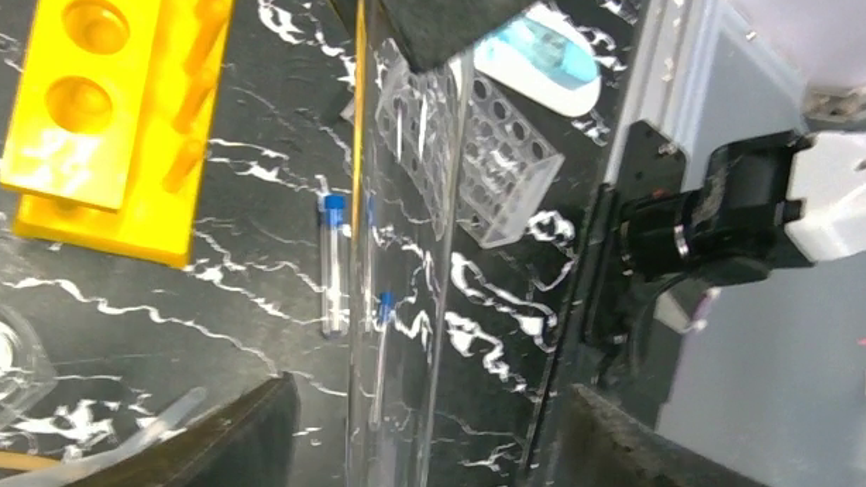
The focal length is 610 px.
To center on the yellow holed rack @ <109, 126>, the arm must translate left.
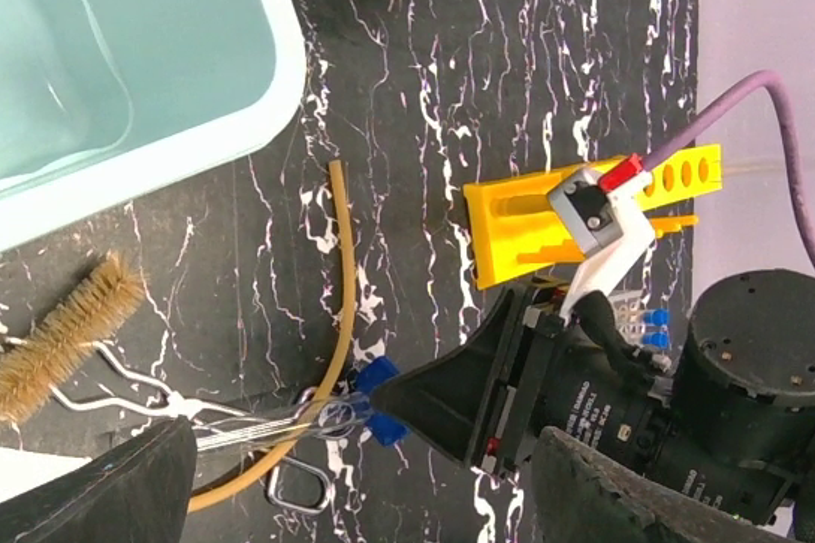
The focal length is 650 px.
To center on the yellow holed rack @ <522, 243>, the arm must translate right.
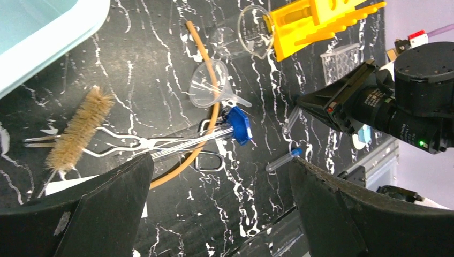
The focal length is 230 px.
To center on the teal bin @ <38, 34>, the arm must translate left.
